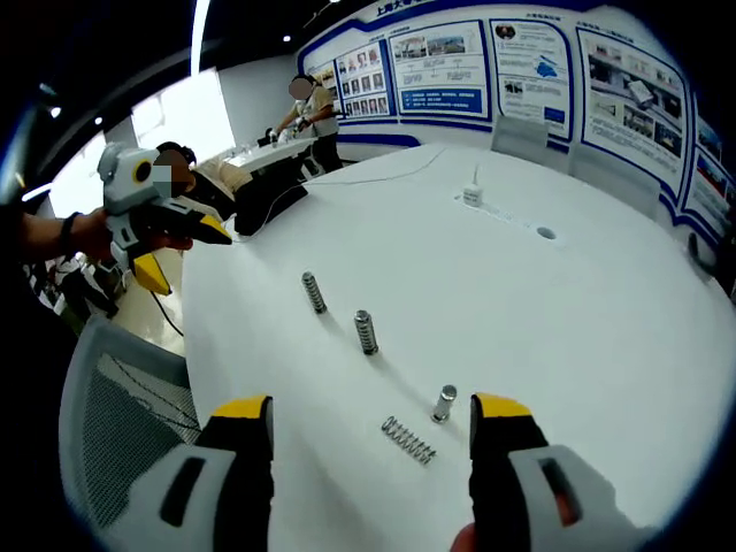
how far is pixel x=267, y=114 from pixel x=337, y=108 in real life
1.43 metres
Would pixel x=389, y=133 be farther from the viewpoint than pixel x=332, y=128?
Yes
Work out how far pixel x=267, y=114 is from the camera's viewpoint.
3.31 metres
